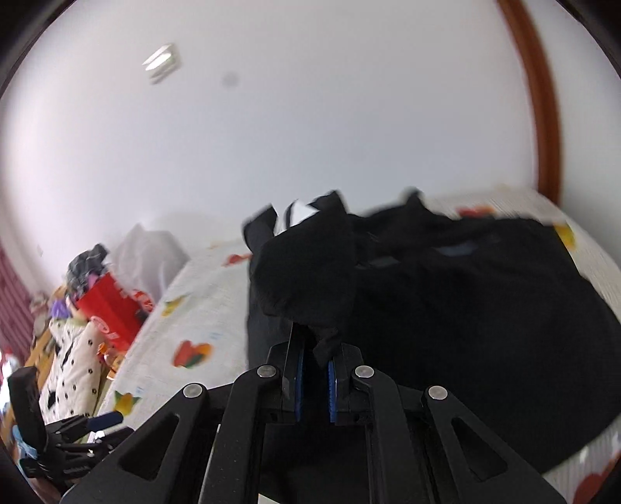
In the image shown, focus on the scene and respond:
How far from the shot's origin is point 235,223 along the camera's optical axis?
1.842 feet

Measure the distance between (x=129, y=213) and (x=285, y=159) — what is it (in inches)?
21.34

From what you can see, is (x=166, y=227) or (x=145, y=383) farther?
(x=166, y=227)

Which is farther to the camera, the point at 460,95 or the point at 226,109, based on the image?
the point at 226,109

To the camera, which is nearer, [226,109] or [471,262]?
[471,262]

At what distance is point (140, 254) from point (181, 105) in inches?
16.03

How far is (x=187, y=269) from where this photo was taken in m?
0.562

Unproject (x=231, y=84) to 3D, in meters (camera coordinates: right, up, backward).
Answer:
(-0.168, 0.361, -0.363)

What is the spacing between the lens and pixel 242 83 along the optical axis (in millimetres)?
361

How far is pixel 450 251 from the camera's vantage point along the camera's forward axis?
11.55 inches

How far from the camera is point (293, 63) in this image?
0.332m

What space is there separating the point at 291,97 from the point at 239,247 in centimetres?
35.4

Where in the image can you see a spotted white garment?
[74,364]

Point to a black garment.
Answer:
[465, 294]

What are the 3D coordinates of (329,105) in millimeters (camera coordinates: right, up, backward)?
(28, 298, -380)

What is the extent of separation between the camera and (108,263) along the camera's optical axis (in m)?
0.501

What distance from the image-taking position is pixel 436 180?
1.418 feet

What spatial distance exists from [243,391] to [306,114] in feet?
1.521

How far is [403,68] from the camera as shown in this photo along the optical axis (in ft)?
1.019
